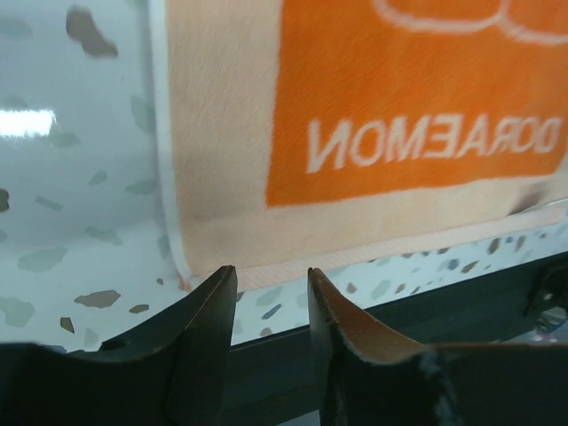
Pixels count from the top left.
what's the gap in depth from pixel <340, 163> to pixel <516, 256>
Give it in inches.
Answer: 6.3
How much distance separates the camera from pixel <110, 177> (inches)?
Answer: 6.2
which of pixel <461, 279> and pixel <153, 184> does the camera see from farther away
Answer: pixel <461, 279>
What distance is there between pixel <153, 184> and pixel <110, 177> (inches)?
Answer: 0.7
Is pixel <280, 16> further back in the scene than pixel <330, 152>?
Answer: no
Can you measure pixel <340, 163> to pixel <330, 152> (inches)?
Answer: 0.4
